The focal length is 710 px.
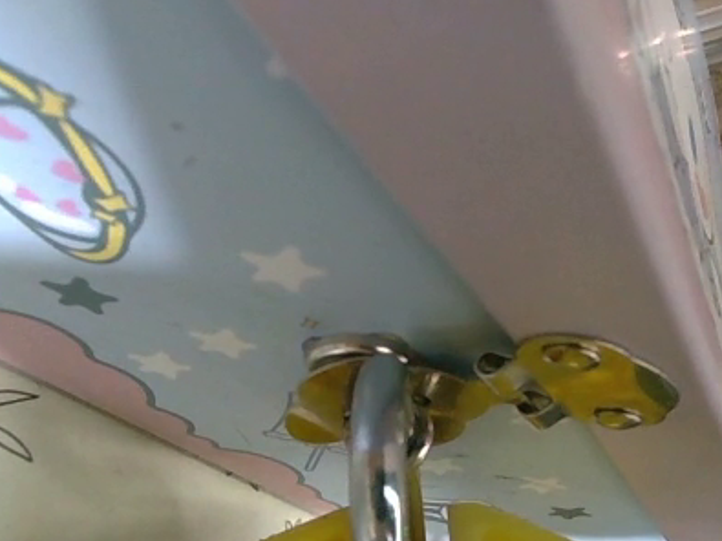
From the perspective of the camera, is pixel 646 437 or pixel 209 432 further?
pixel 209 432

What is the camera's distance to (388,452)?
2.55 inches

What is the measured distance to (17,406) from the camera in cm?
8.9

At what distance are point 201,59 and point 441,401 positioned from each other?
45mm

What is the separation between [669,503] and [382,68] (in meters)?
0.082

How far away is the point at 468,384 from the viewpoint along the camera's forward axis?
0.245 feet

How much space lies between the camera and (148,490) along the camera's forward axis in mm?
103

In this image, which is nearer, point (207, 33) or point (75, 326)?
point (207, 33)

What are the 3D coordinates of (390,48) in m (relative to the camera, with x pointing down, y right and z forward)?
(-0.013, 0.002, 0.042)

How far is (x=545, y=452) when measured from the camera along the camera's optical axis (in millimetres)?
95

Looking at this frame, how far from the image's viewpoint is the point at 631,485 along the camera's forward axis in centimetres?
9.3

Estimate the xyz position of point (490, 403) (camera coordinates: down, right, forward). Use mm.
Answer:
(15, 14, 78)

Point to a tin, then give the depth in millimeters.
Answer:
(86, 205), 62 millimeters

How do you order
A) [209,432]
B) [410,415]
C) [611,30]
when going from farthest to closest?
[209,432] > [410,415] > [611,30]

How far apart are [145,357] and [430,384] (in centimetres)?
3.4

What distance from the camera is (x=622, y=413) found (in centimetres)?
7.2

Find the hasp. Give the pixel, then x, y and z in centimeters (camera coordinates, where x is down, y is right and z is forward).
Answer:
(580, 382), at (1.1, 2.1, 6.8)

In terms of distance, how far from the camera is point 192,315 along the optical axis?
0.244 feet

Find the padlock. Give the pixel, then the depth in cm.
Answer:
(375, 470), 6.4 cm
